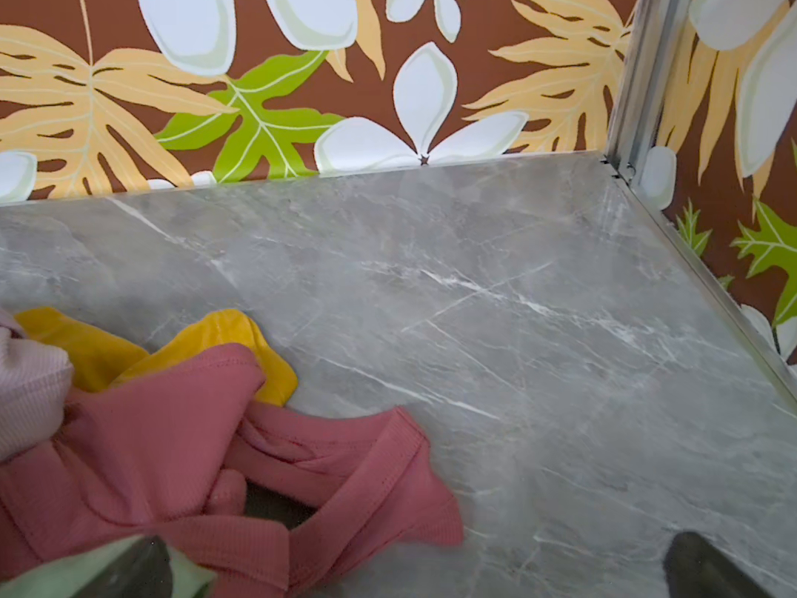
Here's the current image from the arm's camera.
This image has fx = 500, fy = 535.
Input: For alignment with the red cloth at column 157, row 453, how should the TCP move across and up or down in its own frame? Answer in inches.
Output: Left by 4.1 inches, then down by 2.6 inches
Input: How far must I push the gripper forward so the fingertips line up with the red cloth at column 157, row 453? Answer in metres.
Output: 0.091 metres
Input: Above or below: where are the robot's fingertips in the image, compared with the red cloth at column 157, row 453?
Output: Below
